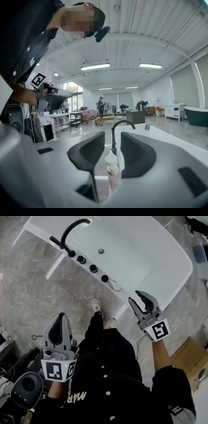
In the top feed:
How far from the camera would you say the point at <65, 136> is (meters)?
Roughly 1.988 meters from the viewpoint.
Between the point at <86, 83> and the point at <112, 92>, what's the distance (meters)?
Close to 2.844 meters.
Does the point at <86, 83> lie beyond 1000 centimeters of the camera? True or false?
false
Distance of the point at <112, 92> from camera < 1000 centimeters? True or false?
true
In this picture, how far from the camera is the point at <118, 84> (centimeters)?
Looks like 510.1 centimeters.
